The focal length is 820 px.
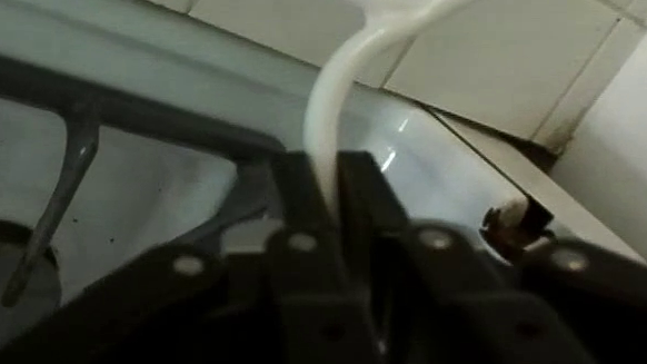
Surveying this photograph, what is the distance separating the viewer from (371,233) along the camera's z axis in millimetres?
147

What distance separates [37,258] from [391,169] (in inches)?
7.54

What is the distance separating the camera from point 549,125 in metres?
0.496

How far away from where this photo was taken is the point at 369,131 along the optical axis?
43.6cm

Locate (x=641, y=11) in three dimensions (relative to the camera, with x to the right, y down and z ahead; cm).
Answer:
(17.0, -9.4, 47.4)

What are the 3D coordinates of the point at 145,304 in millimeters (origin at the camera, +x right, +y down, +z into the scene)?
(-24, 17, 110)

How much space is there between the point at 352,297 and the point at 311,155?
0.191 feet

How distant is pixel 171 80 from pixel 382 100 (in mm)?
115

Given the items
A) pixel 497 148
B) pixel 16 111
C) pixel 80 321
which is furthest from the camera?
pixel 497 148

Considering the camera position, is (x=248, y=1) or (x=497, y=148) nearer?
(x=248, y=1)

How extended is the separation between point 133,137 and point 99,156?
0.019 m

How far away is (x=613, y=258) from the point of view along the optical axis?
13.2 cm

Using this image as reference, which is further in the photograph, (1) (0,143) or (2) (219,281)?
(1) (0,143)

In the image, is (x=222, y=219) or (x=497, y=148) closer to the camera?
(x=222, y=219)

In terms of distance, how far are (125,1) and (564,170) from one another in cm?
29.8

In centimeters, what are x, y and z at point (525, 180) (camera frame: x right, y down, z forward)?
(9.9, -0.2, 43.5)

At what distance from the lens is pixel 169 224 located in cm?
43.2

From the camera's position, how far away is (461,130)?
45.0cm

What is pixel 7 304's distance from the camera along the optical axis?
35.7cm

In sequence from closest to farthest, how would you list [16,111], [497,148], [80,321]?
1. [80,321]
2. [16,111]
3. [497,148]

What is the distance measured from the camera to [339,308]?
107 millimetres

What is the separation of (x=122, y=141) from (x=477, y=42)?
0.608ft

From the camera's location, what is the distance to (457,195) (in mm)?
416
